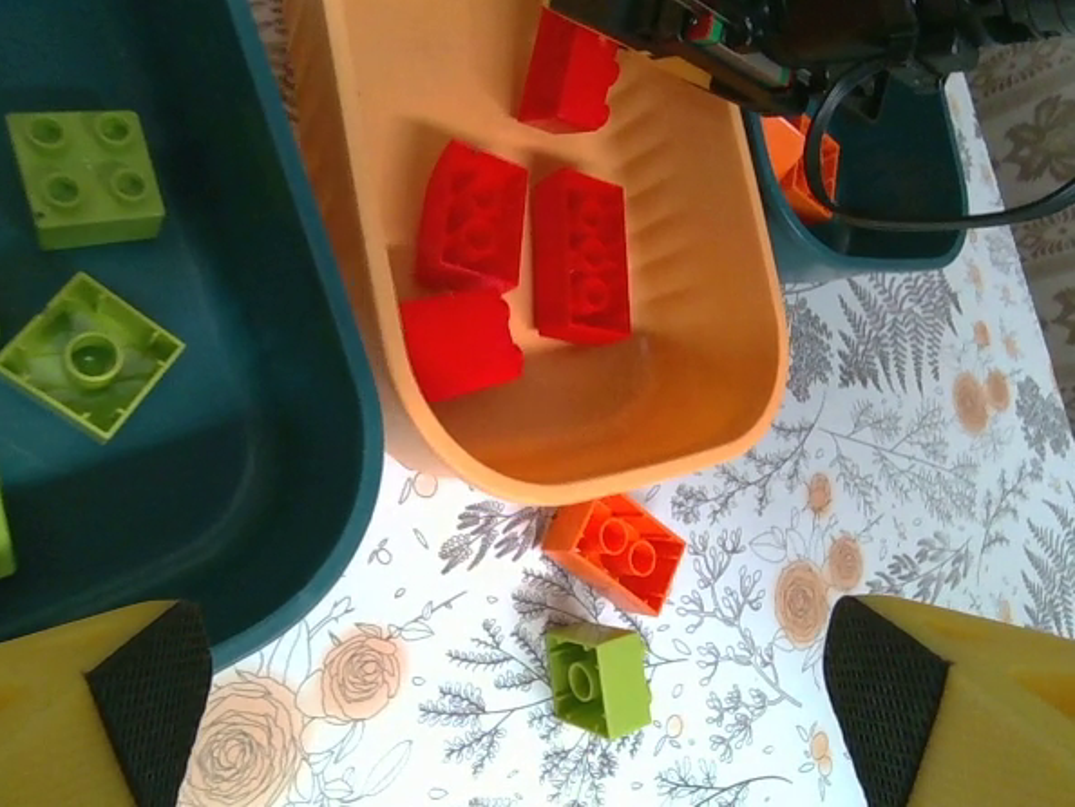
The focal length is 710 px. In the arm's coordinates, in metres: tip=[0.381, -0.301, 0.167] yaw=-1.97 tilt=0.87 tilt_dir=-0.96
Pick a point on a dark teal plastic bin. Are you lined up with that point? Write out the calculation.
Dark teal plastic bin: at (228, 500)
Spot straight below the gripper: (328, 601)
Offset right in the image ~ -0.012 m
Offset up in the image ~ 0.026 m
Image right, in the arm's axes = (cos(yaw), sin(yaw)) = (cos(-1.97), sin(-1.97)) = (-0.389, -0.921)
Image up, in the arm's axes = (-sin(yaw), cos(yaw)) = (0.921, -0.389)
Move = offset right * image right + offset up * image up = -0.012 * (-0.389, -0.921) + 0.026 * (0.921, -0.389) = (0.029, 0.001) m
Target = tip + move = (0.381, -0.301) + (0.029, 0.001) = (0.410, -0.300) m
Distance to move = sqrt(0.029**2 + 0.001**2) = 0.029 m
Lined up (within 0.02 m)? 0.029 >= 0.02, so no
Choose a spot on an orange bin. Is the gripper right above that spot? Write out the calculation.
Orange bin: at (413, 29)
Spot straight below the gripper: (328, 601)
Offset right in the image ~ 0.041 m
Offset up in the image ~ 0.208 m
Image right, in the arm's axes = (cos(yaw), sin(yaw)) = (cos(-1.97), sin(-1.97)) = (-0.389, -0.921)
Image up, in the arm's axes = (-sin(yaw), cos(yaw)) = (0.921, -0.389)
Move = offset right * image right + offset up * image up = 0.041 * (-0.389, -0.921) + 0.208 * (0.921, -0.389) = (0.176, -0.119) m
Target = tip + move = (0.381, -0.301) + (0.176, -0.119) = (0.557, -0.420) m
Distance to move = sqrt(0.176**2 + (-0.119)**2) = 0.212 m
Lined up (within 0.02 m)? 0.212 >= 0.02, so no
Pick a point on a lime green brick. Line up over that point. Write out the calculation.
Lime green brick: at (91, 355)
Spot straight below the gripper: (328, 601)
Offset right in the image ~ -0.052 m
Offset up in the image ~ 0.062 m
Image right, in the arm's axes = (cos(yaw), sin(yaw)) = (cos(-1.97), sin(-1.97)) = (-0.389, -0.921)
Image up, in the arm's axes = (-sin(yaw), cos(yaw)) = (0.921, -0.389)
Move = offset right * image right + offset up * image up = -0.052 * (-0.389, -0.921) + 0.062 * (0.921, -0.389) = (0.077, 0.024) m
Target = tip + move = (0.381, -0.301) + (0.077, 0.024) = (0.458, -0.277) m
Distance to move = sqrt(0.077**2 + 0.024**2) = 0.081 m
Lined up to begin with (within 0.02 m)? 0.081 >= 0.02, so no
